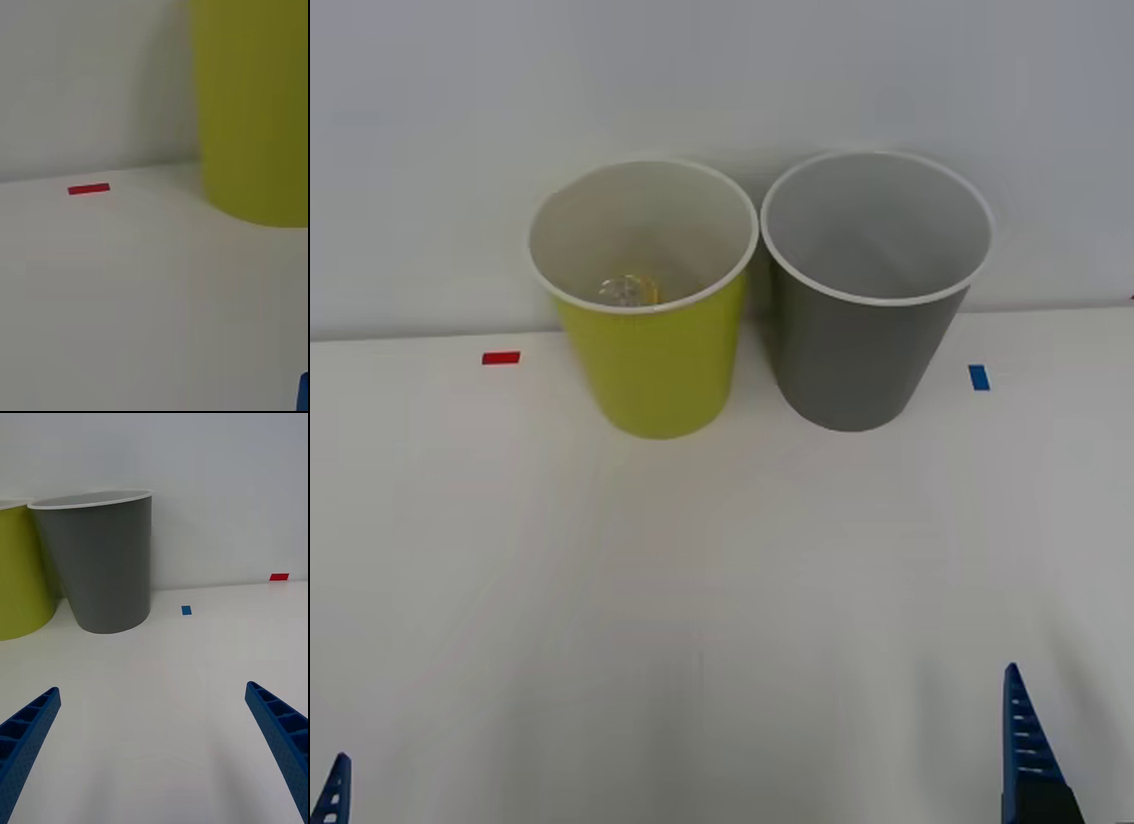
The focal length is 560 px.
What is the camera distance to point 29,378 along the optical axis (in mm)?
373

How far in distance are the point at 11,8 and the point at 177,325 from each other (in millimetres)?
357

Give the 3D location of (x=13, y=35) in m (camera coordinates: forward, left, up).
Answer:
(0.574, 0.144, 0.175)

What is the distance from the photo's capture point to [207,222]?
55.7 cm

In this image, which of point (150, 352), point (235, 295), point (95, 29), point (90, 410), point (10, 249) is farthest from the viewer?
point (95, 29)

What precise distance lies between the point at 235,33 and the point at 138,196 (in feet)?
0.683

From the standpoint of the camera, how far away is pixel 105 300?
0.450 m

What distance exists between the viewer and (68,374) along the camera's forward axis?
377 mm

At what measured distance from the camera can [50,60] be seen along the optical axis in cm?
59.4

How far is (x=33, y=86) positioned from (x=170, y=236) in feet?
0.740

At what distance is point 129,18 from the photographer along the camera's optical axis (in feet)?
1.935

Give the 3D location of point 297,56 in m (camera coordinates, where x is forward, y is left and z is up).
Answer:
(0.454, -0.109, 0.114)

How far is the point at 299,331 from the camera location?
0.415 metres

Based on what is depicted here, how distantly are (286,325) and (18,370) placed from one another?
0.197 m

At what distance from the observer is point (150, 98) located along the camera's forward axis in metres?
0.636

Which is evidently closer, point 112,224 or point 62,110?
point 112,224

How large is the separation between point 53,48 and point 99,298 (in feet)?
0.927

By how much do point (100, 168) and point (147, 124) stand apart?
0.074 meters

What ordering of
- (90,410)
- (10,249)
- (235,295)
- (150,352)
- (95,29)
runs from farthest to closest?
(95,29) → (10,249) → (235,295) → (150,352) → (90,410)

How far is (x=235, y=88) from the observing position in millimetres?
490

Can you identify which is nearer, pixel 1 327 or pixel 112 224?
pixel 1 327

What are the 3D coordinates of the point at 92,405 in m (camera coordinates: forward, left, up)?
(0.350, 0.039, -0.128)

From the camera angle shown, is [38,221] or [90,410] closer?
[90,410]
